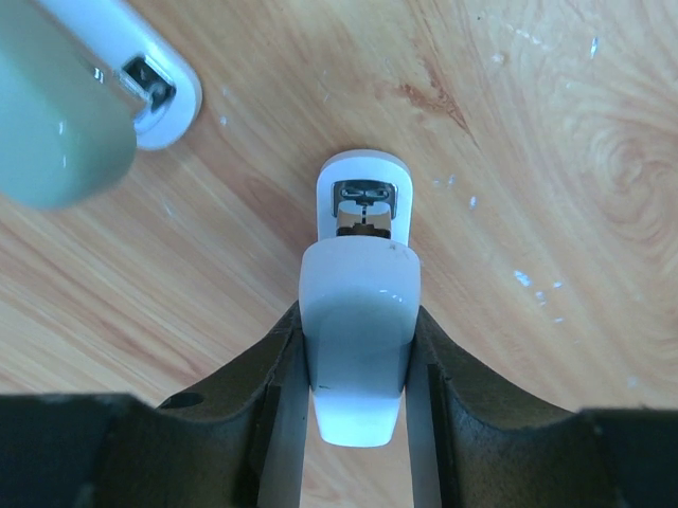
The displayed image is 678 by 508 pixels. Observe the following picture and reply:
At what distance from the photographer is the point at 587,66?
0.121 meters

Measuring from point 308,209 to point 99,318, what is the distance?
108mm

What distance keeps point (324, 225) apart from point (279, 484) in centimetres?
8.4

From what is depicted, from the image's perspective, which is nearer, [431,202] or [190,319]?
[431,202]

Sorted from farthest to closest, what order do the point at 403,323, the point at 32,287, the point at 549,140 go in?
1. the point at 32,287
2. the point at 549,140
3. the point at 403,323

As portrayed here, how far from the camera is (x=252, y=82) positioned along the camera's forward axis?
13.3 cm

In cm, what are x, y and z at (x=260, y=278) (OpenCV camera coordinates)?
(-3.0, 1.0, 17.6)

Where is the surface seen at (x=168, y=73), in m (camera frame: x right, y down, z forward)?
(-0.046, -0.049, 0.126)

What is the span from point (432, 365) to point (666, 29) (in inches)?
4.21

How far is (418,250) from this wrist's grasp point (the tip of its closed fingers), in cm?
3.2

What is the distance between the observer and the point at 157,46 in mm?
124

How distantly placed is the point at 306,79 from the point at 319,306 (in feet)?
0.223

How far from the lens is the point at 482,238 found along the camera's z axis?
156 millimetres

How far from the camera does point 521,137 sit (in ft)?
0.441

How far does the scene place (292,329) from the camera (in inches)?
4.51

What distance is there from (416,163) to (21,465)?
127 millimetres

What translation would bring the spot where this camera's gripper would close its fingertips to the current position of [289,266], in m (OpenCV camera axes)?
(-0.025, -0.014, 0.022)

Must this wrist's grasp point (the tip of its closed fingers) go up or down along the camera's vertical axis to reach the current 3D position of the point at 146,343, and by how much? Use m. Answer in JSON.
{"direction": "down", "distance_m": 0.020}

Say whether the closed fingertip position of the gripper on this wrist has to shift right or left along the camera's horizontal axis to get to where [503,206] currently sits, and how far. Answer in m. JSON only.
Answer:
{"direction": "right", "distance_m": 0.047}

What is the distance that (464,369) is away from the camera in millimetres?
90

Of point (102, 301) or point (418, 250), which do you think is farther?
point (102, 301)

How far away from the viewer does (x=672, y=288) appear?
16.0 centimetres

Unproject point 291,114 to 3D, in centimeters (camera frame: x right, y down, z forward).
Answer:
(-1.4, -4.1, 13.8)

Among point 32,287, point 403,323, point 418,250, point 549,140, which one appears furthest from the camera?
point 32,287

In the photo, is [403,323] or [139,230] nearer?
[403,323]

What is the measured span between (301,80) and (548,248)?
0.099m

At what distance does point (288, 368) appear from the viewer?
3.62 inches
